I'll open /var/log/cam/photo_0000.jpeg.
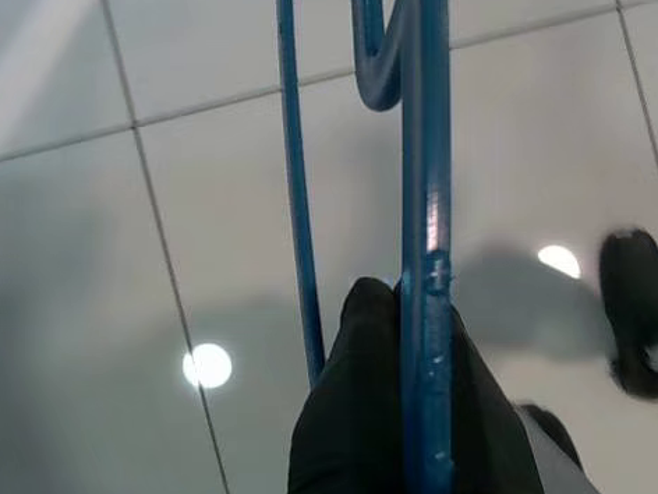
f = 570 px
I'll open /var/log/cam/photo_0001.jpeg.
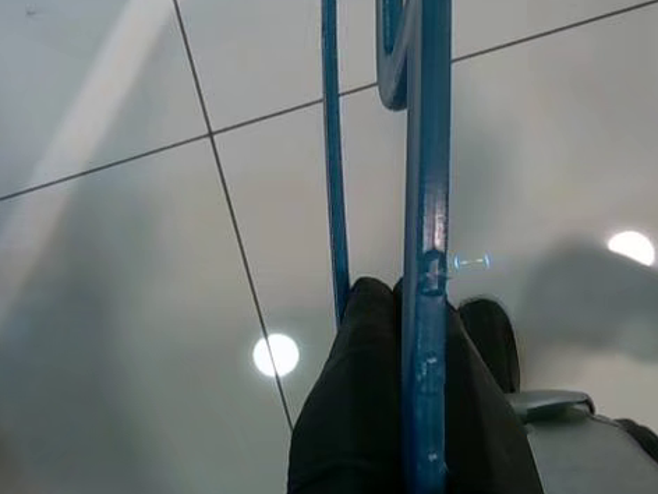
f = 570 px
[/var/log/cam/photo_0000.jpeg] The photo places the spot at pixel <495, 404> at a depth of 0.069 meters.
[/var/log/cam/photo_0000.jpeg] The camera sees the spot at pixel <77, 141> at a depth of 0.682 meters.
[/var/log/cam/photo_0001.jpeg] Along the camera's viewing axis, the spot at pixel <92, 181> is 0.724 meters out.
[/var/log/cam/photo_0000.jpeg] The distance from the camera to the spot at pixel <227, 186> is 0.672 meters.
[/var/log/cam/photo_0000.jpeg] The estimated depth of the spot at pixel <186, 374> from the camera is 0.680 meters.
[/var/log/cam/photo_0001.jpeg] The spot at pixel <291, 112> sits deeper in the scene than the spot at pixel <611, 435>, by 0.408 meters.
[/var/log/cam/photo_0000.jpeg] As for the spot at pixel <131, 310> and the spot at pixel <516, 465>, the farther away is the spot at pixel <131, 310>.
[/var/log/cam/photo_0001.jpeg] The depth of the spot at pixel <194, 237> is 0.706 meters.
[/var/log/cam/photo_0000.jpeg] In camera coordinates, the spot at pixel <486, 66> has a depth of 0.646 meters.
